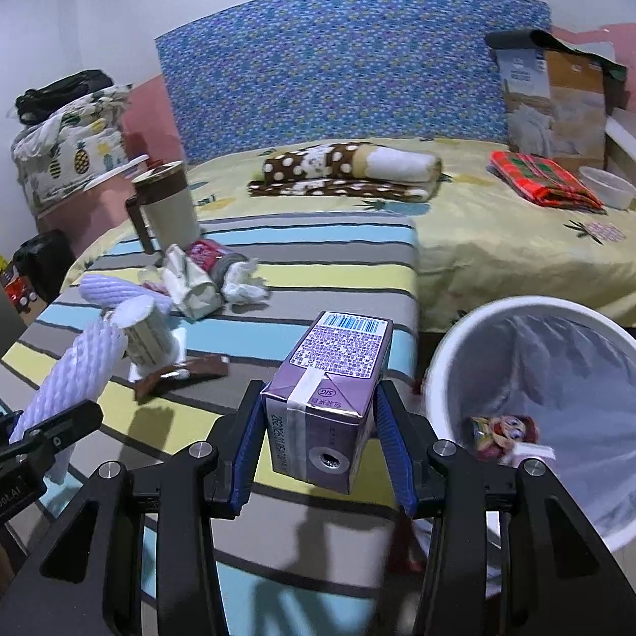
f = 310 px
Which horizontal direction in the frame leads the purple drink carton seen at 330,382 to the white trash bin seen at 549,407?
right
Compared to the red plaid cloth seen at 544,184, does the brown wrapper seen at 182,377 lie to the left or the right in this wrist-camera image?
left
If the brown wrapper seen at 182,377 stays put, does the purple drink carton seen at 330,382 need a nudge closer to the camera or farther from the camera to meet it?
farther
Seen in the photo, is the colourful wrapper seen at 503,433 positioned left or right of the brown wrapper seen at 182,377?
right
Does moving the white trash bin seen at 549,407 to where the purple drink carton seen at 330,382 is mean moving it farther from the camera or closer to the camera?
closer
